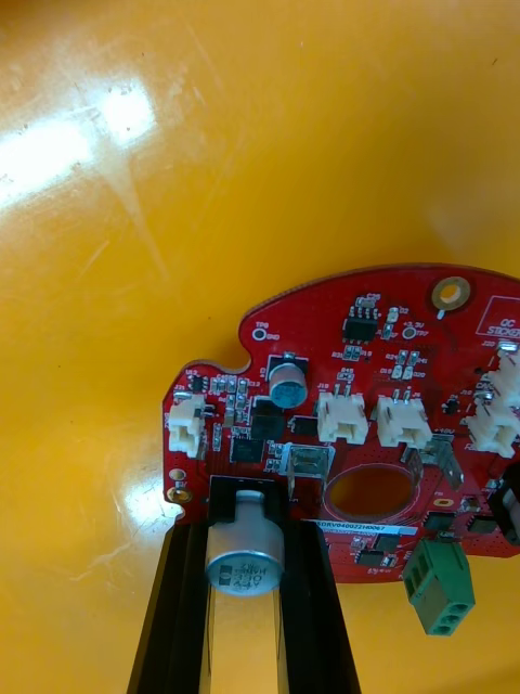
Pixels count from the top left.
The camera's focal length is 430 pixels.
Let me know the depth of point (378, 323). Roughly is fine.

approximately 8 centimeters

Let me know the depth of point (501, 613). Roughly is fine.

approximately 13 centimeters

Let me know the depth of point (320, 37). Roughly is fine.

approximately 7 centimeters

Let me know the depth of point (144, 465). Roughly is fine.

approximately 10 centimeters

Let me know the depth of point (346, 100). Roughly is fine.

approximately 7 centimeters

Let me know the depth of point (286, 474). Roughly is fine.

approximately 9 centimeters

